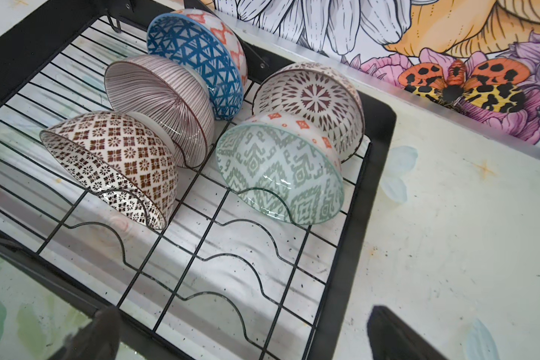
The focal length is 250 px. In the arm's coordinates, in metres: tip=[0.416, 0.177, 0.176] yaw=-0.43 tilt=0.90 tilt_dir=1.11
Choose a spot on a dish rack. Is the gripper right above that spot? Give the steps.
Dish rack: at (228, 289)
Where the gripper would land: (235, 309)
Gap right in the image ≈ -0.007 m
Gap up in the image ≈ 0.017 m
Image right, in the arm's axes = (cos(yaw), sin(yaw)) = (cos(-0.43), sin(-0.43)) = (0.909, -0.417)
Image up, in the arm's axes = (-sin(yaw), cos(yaw)) = (0.417, 0.909)
Move = gap right × image right + gap up × image up = -0.007 × (0.909, -0.417) + 0.017 × (0.417, 0.909) = (0.001, 0.018) m
Goal = tip + move = (0.416, 0.177) + (0.001, 0.018) = (0.417, 0.195) m
Distance to move = √(0.001² + 0.018²) = 0.018 m
Lined up (within 0.02 m)? 0.018 < 0.02, so yes
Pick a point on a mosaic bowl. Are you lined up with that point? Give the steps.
Mosaic bowl: at (108, 149)
Where the gripper would land: (235, 309)
Gap right in the image ≈ -0.089 m
Gap up in the image ≈ 0.093 m
Image right, in the arm's axes = (cos(yaw), sin(yaw)) = (cos(-0.43), sin(-0.43)) = (0.909, -0.417)
Image up, in the arm's axes = (-sin(yaw), cos(yaw)) = (0.417, 0.909)
Move = gap right × image right + gap up × image up = -0.089 × (0.909, -0.417) + 0.093 × (0.417, 0.909) = (-0.042, 0.122) m
Goal = tip + move = (0.416, 0.177) + (-0.042, 0.122) = (0.374, 0.299) m
Distance to move = √((-0.042)² + 0.122²) = 0.129 m
Lined up (within 0.02 m)? 0.129 ≥ 0.02, so no
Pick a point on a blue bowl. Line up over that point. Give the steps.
Blue bowl: at (181, 40)
Where the gripper would land: (235, 309)
Gap right in the image ≈ -0.057 m
Gap up in the image ≈ 0.220 m
Image right, in the arm's axes = (cos(yaw), sin(yaw)) = (cos(-0.43), sin(-0.43)) = (0.909, -0.417)
Image up, in the arm's axes = (-sin(yaw), cos(yaw)) = (0.417, 0.909)
Move = gap right × image right + gap up × image up = -0.057 × (0.909, -0.417) + 0.220 × (0.417, 0.909) = (0.040, 0.224) m
Goal = tip + move = (0.416, 0.177) + (0.040, 0.224) = (0.456, 0.401) m
Distance to move = √(0.040² + 0.224²) = 0.228 m
Lined up before moving (within 0.02 m)? 0.228 ≥ 0.02, so no
